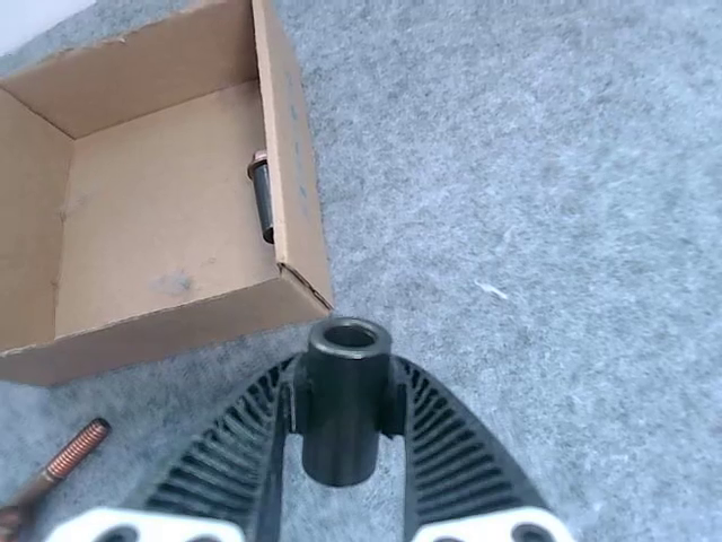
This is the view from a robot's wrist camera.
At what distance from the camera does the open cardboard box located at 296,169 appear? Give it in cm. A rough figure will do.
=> 21 cm.
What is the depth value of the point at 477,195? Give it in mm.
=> 225 mm.
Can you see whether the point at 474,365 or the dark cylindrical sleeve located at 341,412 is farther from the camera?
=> The point at 474,365.
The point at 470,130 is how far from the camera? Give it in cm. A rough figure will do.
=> 24 cm.
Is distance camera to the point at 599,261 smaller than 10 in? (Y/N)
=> Y.
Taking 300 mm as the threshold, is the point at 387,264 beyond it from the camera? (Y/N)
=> N.
